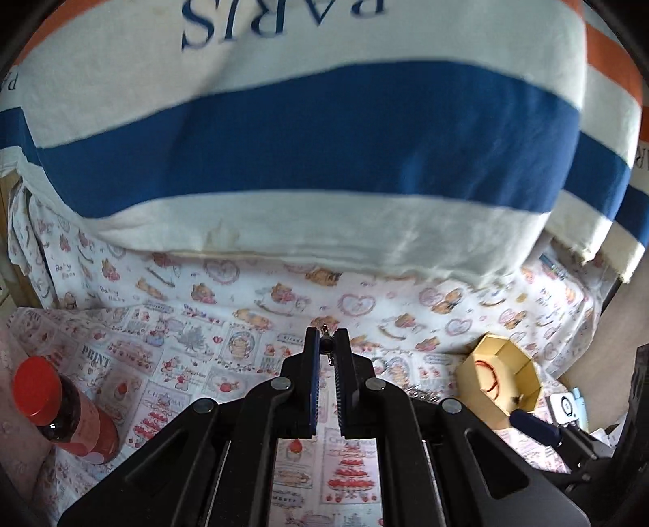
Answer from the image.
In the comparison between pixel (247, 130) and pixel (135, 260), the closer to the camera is pixel (247, 130).
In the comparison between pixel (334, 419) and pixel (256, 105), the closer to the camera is pixel (256, 105).
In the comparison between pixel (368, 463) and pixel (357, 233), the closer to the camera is pixel (357, 233).
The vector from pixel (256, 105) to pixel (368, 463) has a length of 276 millimetres.
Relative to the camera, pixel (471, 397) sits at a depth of 215 millimetres.
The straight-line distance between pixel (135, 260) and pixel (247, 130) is 201 millimetres.
